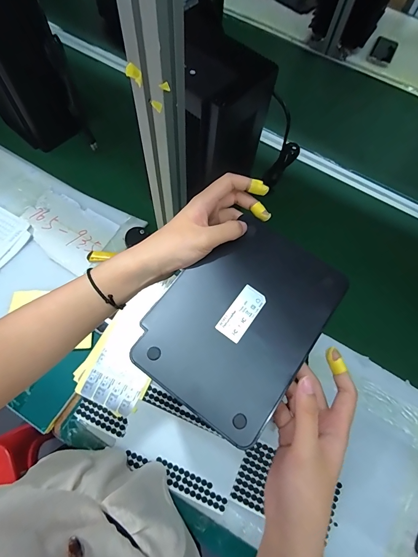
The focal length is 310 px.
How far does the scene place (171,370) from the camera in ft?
0.901

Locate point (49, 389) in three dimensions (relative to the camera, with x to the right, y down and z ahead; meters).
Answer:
(-0.300, 0.209, 0.589)

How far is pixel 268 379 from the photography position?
27.7cm

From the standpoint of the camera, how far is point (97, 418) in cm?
57.0

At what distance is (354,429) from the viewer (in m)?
0.592

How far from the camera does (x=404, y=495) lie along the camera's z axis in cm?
54.8

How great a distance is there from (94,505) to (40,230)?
1.881 ft

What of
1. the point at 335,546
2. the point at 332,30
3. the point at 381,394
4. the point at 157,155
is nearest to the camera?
the point at 157,155

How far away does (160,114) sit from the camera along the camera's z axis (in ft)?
1.082

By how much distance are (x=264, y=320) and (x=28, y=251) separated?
602 millimetres

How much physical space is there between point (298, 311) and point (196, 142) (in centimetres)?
31.4

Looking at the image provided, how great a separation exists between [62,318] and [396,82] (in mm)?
1165

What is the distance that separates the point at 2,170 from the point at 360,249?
955mm

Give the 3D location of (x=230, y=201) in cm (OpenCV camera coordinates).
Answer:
(2.4, -8.4, 34.3)

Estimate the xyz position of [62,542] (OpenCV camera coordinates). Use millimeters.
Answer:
(-124, 223, 264)

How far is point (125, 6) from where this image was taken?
0.254 m

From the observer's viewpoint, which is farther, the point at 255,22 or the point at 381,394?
the point at 255,22

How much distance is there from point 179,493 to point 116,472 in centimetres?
14.5

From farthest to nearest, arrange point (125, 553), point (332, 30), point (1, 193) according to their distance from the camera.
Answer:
point (332, 30) → point (1, 193) → point (125, 553)

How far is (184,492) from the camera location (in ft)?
1.769

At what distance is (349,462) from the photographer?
0.573 meters

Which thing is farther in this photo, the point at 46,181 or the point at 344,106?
the point at 344,106

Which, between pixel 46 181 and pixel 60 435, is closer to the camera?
pixel 60 435
